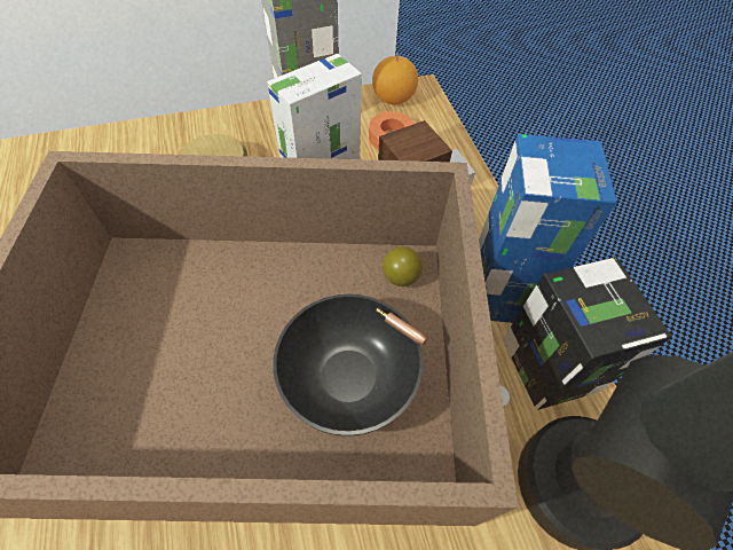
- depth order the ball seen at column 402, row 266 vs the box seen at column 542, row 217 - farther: ball
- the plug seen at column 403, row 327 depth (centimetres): 42.3
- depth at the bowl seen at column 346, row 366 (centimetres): 45.4
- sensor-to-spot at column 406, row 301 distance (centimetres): 49.9
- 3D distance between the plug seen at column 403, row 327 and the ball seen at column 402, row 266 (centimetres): 7.8
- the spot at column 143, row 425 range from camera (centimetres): 42.2
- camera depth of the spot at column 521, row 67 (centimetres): 211.8
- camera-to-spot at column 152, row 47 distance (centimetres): 78.4
